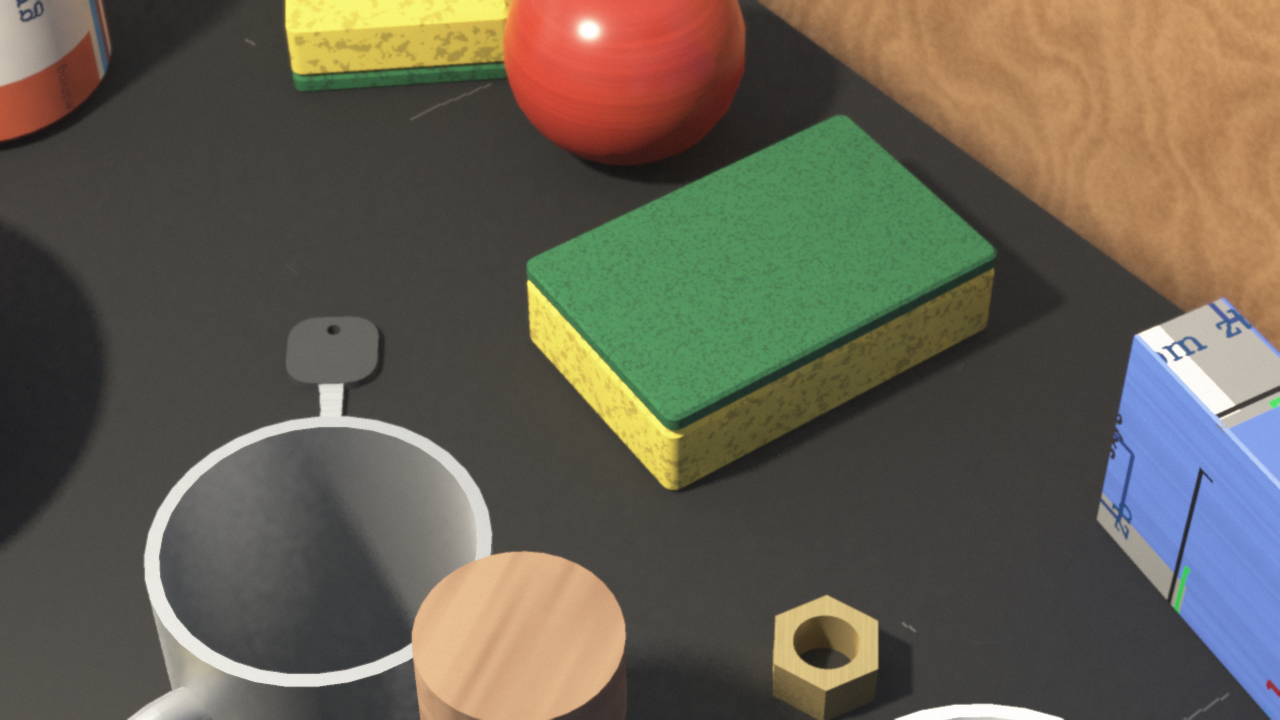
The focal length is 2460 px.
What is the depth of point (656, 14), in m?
0.707
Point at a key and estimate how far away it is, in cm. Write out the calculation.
Pixel: (332, 358)
Edge pixels: (286, 367), (377, 367)
Size in pixels = 377 − 286 = 91 px
Real size ≈ 2.6 cm
Distance = focal length × real size ÷ size in pixels = 2460 × 2.6 ÷ 91 = 70.3 cm
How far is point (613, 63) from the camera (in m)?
0.706
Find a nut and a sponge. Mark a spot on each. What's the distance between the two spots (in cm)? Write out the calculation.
Nut: pixel (834, 634), depth ≈ 62.3 cm
Sponge: pixel (758, 298), depth ≈ 67.1 cm
Offset in the image plane ≈ 8.8 cm
Depth offset = 67.1 − 62.3 = 4.8 cm
Straight-line distance = √(offset in the image plane² + depth offset²) = √(8.8² + 4.8²) = 10.0 cm
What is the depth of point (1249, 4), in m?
1.014
